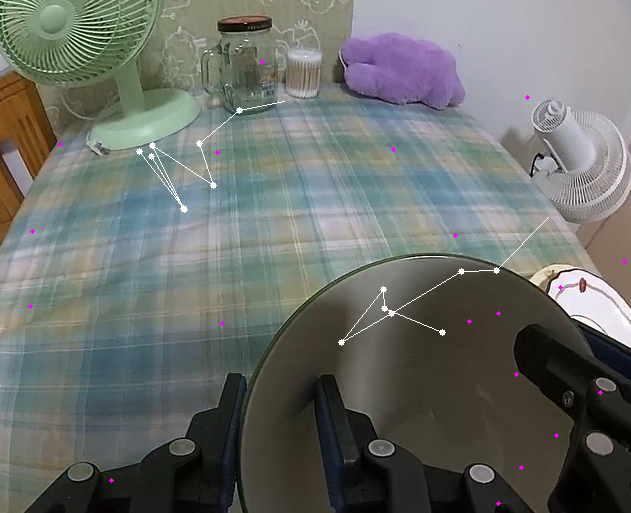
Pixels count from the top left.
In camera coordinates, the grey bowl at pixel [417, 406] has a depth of 14.3 cm.
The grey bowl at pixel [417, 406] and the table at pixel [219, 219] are 23.0 cm apart.
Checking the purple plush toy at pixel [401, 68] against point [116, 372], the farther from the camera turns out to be the purple plush toy at pixel [401, 68].
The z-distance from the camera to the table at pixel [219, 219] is 29.7 cm.
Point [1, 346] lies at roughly 18.6 cm from the camera.
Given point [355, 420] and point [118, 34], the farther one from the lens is point [118, 34].
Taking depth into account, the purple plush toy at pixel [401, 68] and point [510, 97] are 36.3 cm apart.
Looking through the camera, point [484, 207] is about 35.4 cm away.
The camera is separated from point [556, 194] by 60.2 cm.
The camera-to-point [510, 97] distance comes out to 63.4 cm.
